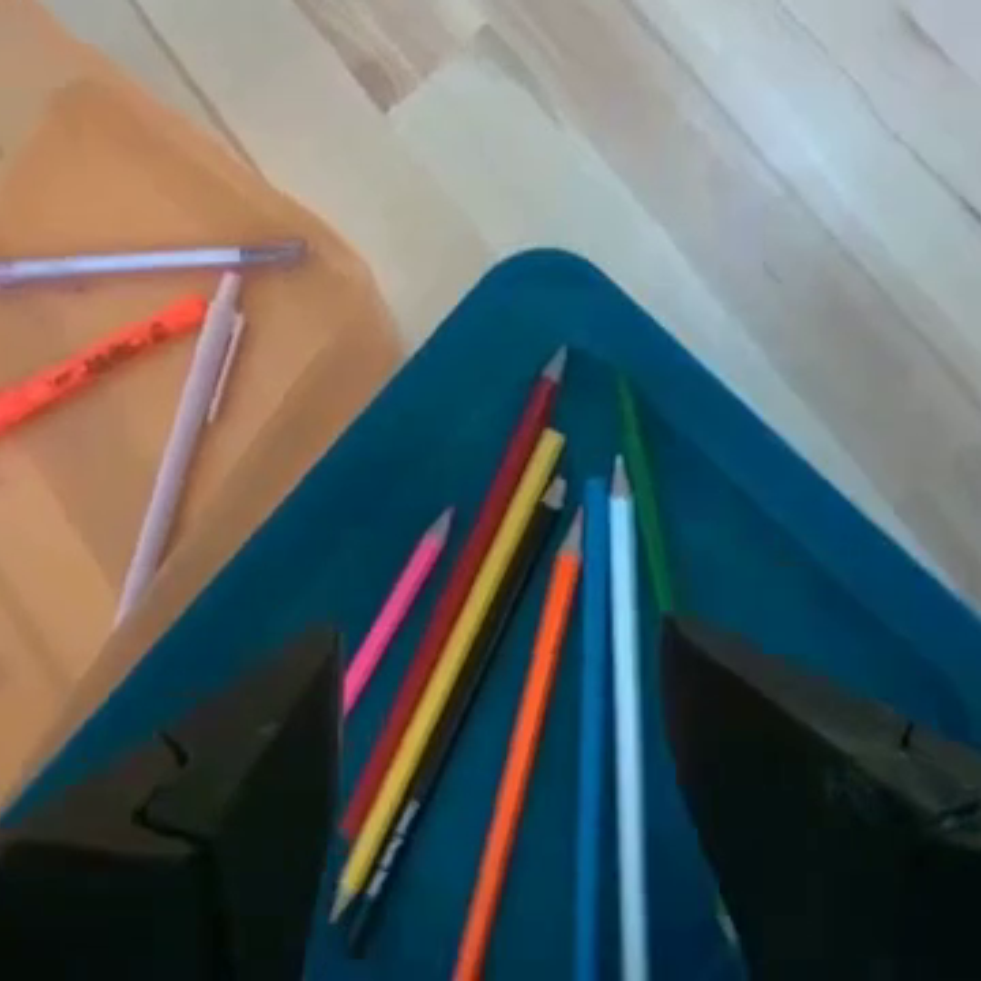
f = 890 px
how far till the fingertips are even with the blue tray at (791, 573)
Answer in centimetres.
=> 14 cm.
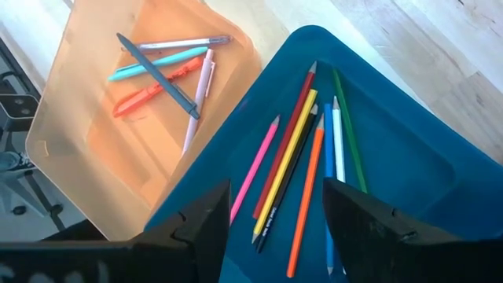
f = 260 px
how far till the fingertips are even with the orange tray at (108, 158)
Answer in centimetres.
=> 22 cm.
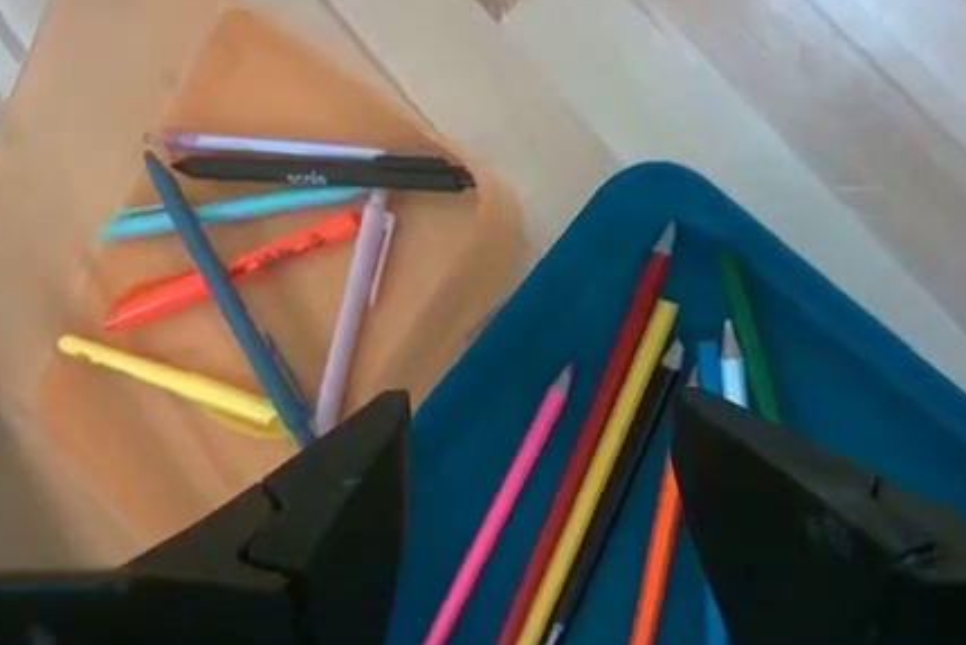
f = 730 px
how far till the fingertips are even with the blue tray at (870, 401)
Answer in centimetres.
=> 11 cm.
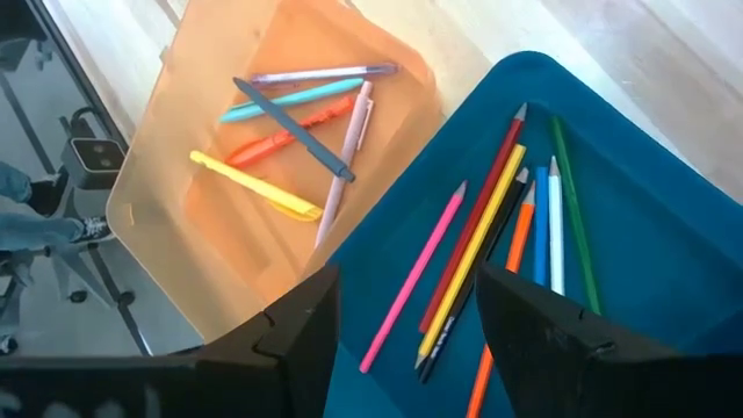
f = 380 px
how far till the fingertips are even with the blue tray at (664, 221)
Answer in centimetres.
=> 10 cm.
